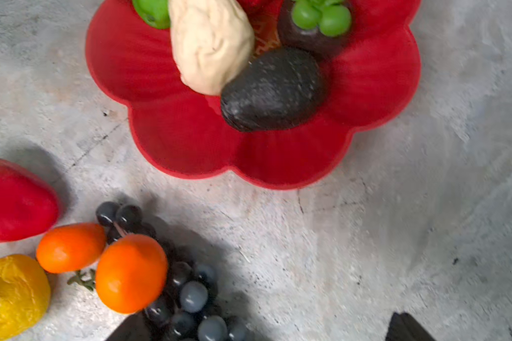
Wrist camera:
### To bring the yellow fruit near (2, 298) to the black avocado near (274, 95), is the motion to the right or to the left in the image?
right

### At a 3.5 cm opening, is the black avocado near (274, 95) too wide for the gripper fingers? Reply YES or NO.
YES

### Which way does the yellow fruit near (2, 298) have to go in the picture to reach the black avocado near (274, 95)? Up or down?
up

